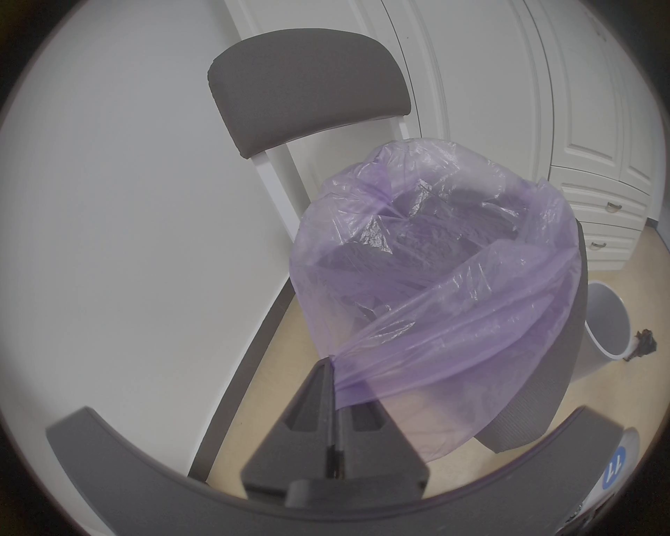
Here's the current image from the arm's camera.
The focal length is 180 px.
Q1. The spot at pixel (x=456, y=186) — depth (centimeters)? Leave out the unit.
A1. 21.7

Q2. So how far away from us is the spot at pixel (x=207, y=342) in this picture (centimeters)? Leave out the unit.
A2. 47.6

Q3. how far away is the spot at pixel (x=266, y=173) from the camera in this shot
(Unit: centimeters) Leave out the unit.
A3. 24.8

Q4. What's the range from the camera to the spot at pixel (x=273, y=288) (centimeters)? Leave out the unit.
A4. 76.6

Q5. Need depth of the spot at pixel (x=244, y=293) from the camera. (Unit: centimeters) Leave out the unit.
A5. 62.6

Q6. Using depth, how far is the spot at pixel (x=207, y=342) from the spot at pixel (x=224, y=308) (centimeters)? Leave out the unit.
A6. 12.5

